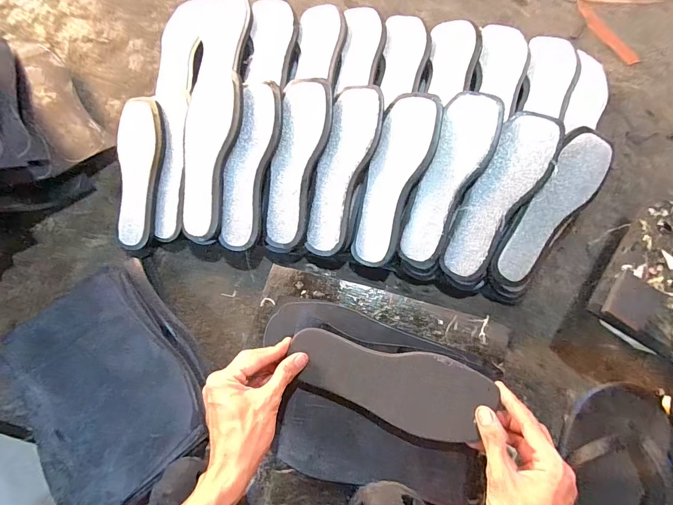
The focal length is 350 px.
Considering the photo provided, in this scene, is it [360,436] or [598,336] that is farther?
[598,336]

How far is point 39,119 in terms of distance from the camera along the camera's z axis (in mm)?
562

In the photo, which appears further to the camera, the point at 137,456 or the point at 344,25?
the point at 344,25

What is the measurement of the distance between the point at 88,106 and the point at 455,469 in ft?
2.574

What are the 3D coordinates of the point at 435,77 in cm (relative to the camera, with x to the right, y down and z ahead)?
(14.8, -26.3, 52.0)

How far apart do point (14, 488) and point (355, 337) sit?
48.7 cm

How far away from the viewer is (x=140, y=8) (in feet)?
2.173

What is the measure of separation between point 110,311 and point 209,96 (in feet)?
1.102

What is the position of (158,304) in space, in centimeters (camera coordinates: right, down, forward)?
(-25.2, 7.3, 49.0)

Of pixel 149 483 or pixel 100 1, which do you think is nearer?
pixel 149 483

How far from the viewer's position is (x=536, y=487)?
31.5cm

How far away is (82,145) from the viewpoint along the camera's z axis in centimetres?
55.2

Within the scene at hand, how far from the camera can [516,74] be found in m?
0.514

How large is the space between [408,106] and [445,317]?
0.288 m

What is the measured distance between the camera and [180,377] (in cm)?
45.4

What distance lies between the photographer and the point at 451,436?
1.275 ft

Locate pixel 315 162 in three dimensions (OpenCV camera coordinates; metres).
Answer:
(-0.030, -0.126, 0.488)

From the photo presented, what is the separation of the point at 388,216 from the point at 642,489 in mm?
459

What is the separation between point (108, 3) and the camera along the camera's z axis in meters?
0.671

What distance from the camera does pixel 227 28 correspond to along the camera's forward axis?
1.797 feet

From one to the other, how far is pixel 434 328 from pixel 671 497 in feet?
1.134

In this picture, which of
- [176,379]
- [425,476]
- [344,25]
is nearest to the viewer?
[425,476]

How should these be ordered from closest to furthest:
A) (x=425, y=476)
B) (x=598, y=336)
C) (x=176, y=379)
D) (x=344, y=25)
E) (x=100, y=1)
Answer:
(x=425, y=476) → (x=176, y=379) → (x=598, y=336) → (x=344, y=25) → (x=100, y=1)
